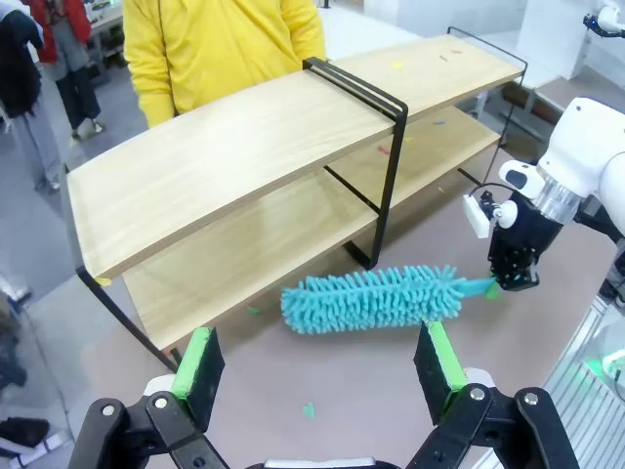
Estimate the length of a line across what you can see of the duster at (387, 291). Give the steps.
Physical size ≈ 9.0 cm
Edge pixels: (385, 270), (391, 327)
Size in pixels = √((391 − 385)² + (327 − 270)²) = 57 px
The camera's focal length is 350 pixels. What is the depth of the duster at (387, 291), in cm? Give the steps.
Distance from the camera = focal length × physical size ÷ size in pixels = 350 × 9.0 ÷ 57 = 55.3 cm
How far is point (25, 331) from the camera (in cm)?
129.2
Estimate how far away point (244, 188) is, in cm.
36.6
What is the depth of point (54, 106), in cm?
263.7
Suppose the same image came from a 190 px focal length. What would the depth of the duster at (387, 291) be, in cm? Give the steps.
Distance from the camera = focal length × physical size ÷ size in pixels = 190 × 9.0 ÷ 57 = 30.0 cm
